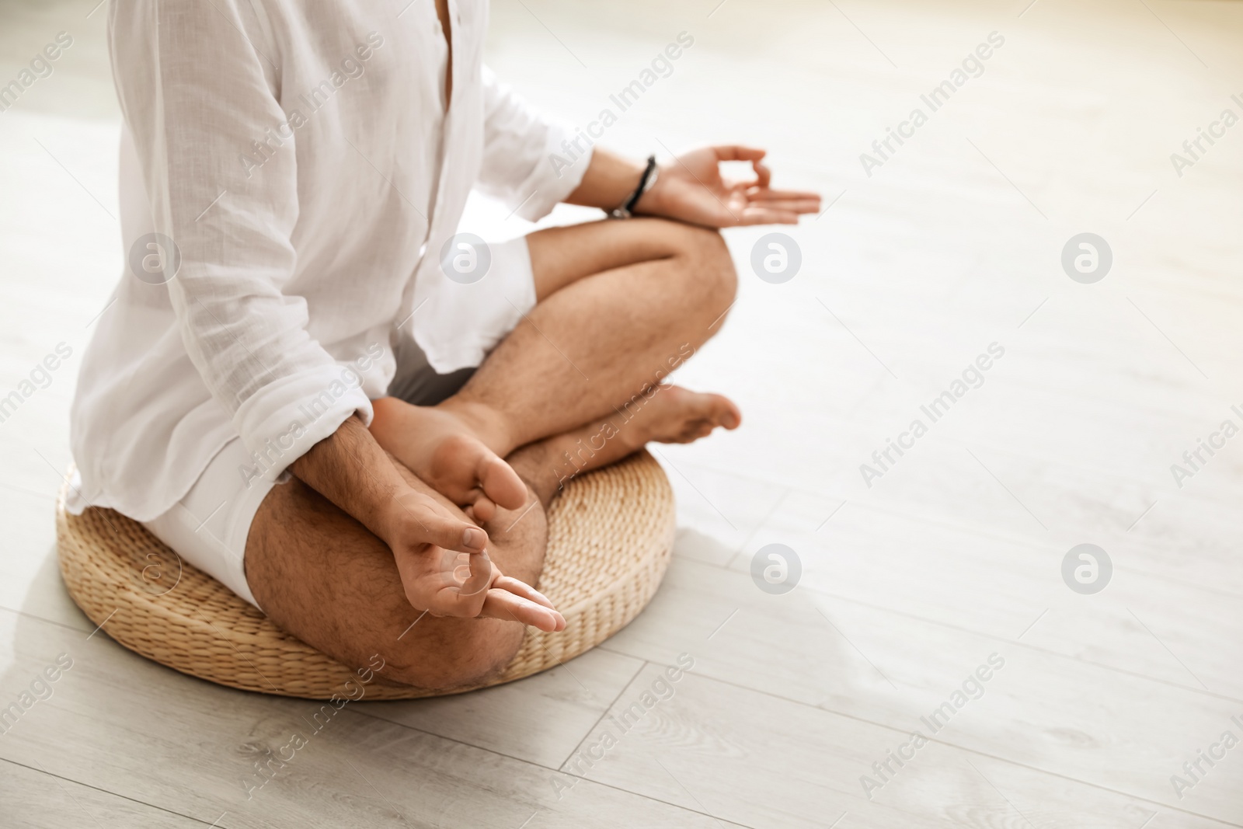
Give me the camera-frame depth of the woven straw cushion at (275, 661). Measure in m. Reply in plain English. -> The camera depth at the woven straw cushion at (275, 661) is 1.42 meters.
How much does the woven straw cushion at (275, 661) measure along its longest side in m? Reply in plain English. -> Taking its longest dimension, the woven straw cushion at (275, 661) measures about 0.47 meters.
